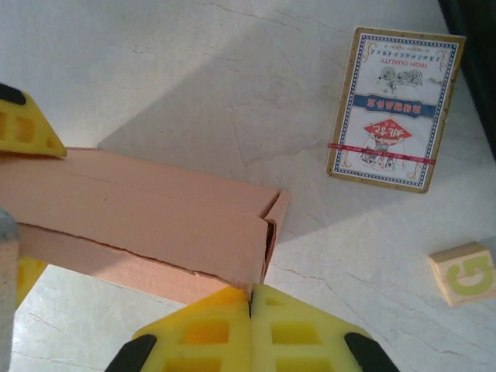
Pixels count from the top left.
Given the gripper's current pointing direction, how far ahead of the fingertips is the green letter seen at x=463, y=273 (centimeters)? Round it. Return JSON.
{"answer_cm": 7}
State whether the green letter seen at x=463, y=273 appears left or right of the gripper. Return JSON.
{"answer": "right"}
